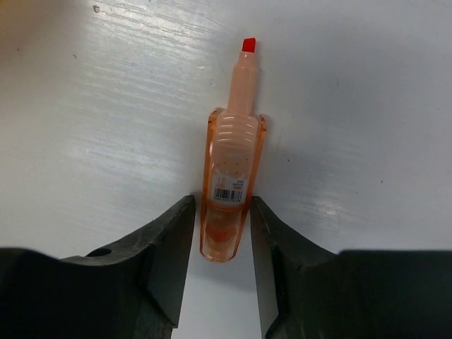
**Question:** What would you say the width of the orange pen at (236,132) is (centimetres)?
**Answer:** 2.6 centimetres

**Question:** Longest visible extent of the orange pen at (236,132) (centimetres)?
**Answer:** 11.1 centimetres

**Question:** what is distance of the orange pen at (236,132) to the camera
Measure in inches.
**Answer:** 4.8 inches

